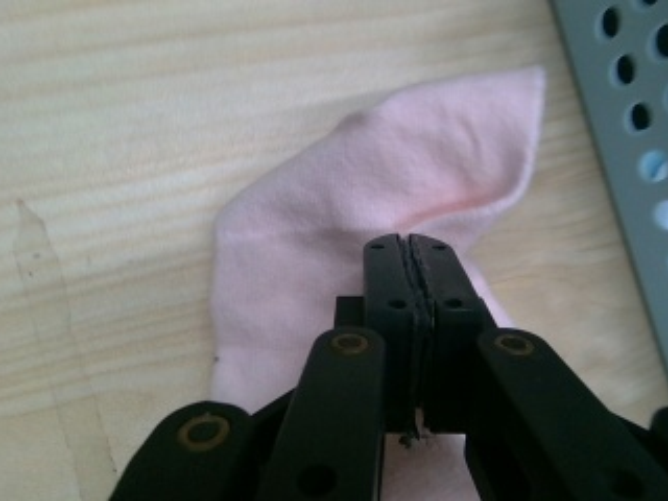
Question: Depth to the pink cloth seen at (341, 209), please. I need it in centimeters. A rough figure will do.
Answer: 11 cm.

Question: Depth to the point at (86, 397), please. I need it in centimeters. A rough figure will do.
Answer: 13 cm.

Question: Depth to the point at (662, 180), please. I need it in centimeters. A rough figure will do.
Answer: 12 cm.

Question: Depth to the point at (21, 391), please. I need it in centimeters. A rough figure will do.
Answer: 12 cm.

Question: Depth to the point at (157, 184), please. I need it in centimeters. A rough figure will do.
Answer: 13 cm.

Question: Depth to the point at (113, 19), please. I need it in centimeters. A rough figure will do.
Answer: 14 cm.

